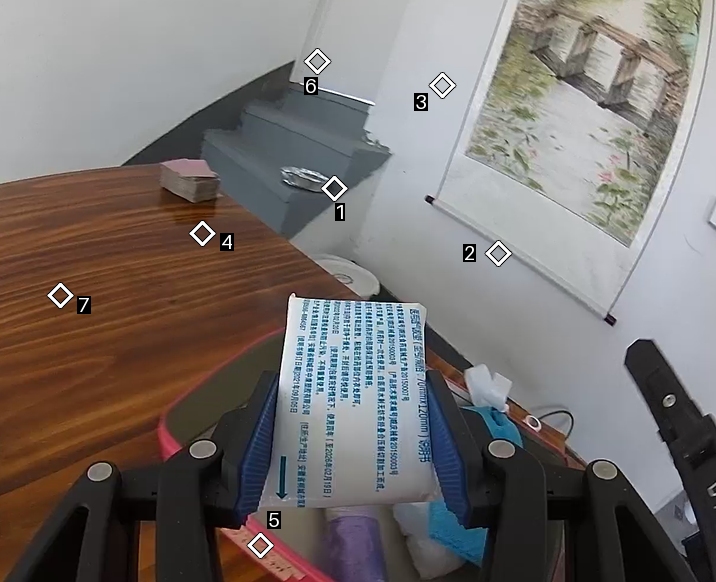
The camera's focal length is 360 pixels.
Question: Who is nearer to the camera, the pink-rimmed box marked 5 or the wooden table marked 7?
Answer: The pink-rimmed box

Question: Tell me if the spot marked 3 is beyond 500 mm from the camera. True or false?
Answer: True

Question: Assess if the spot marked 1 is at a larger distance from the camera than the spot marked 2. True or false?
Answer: True

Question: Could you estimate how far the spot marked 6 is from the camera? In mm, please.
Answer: 1725 mm

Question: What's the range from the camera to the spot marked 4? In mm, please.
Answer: 462 mm

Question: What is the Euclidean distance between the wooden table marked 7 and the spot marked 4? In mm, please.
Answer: 223 mm

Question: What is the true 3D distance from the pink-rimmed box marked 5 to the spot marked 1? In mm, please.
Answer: 1346 mm

